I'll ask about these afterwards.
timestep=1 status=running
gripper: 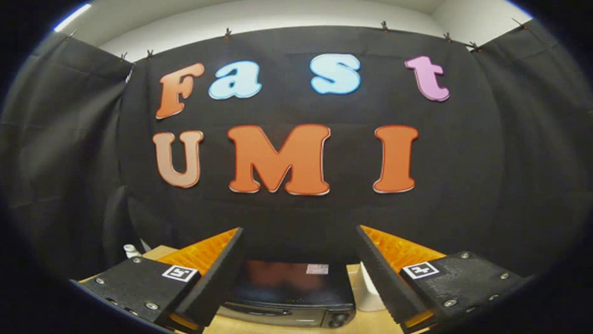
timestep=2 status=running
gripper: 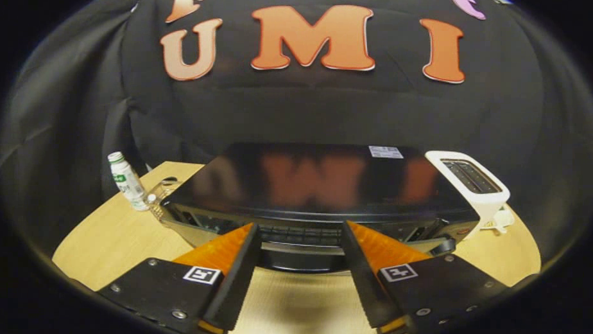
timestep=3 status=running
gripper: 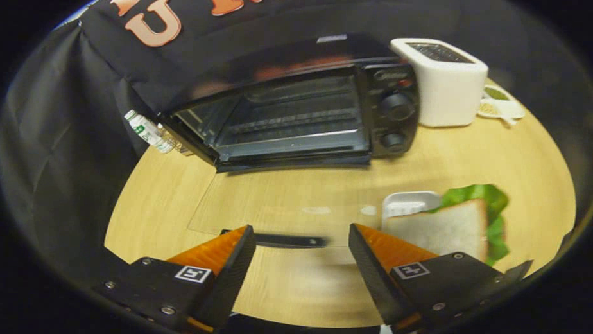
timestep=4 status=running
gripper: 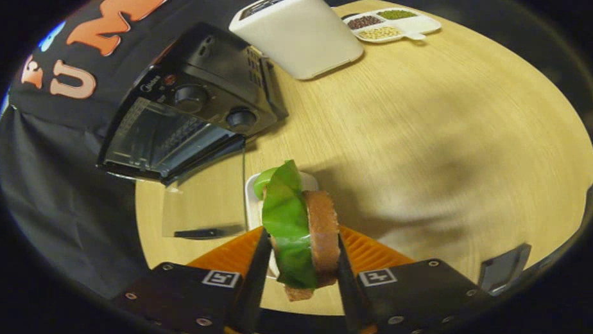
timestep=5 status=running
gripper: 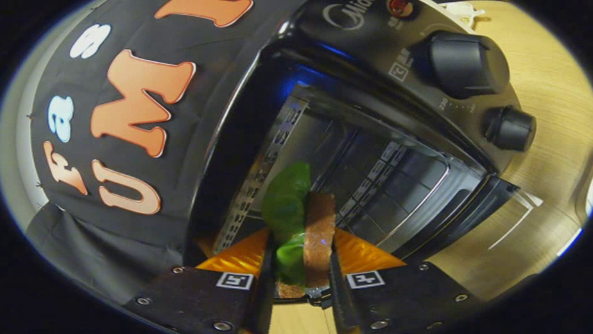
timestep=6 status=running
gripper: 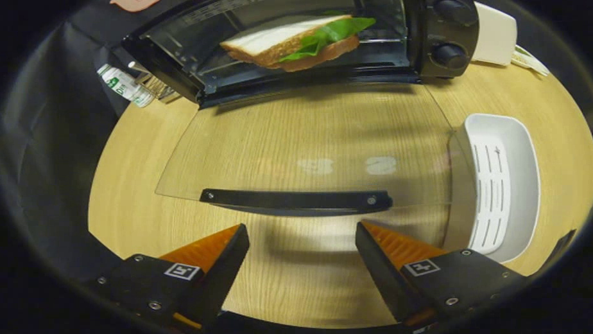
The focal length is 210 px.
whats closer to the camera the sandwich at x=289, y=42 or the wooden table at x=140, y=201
Going with the sandwich.

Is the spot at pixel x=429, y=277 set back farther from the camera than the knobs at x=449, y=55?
No

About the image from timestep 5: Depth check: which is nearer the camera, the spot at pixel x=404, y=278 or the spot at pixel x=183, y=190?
It looks like the spot at pixel x=404, y=278 is nearer.

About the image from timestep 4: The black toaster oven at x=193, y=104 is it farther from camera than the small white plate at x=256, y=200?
No

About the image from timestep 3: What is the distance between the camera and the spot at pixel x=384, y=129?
Roughly 24.3 cm from the viewpoint.

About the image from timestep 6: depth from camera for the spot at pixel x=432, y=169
16.5 cm or so.

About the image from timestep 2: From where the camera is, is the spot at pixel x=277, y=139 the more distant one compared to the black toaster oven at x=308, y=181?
Yes

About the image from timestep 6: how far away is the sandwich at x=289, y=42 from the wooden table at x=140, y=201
Looks like 34.9 cm.

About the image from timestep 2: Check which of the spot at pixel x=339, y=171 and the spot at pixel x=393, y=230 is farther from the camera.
I'd go with the spot at pixel x=339, y=171.

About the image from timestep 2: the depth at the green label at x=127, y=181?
Around 41.8 cm.

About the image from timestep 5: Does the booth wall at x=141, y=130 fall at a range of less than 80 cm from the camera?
Yes

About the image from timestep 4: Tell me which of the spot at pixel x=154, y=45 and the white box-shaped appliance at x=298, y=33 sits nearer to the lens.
I'd say the white box-shaped appliance at x=298, y=33.

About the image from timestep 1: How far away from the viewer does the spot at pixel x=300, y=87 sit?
It's about 62.3 cm away.

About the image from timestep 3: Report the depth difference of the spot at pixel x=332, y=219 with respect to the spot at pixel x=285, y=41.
Estimated -20.7 cm.

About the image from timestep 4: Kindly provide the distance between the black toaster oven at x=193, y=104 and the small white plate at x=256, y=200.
Estimated: 13.2 cm.

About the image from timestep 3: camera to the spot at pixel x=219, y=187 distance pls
The camera is 41.3 cm from the spot at pixel x=219, y=187.

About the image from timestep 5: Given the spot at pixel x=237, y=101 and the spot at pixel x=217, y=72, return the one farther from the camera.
The spot at pixel x=217, y=72 is the more distant one.

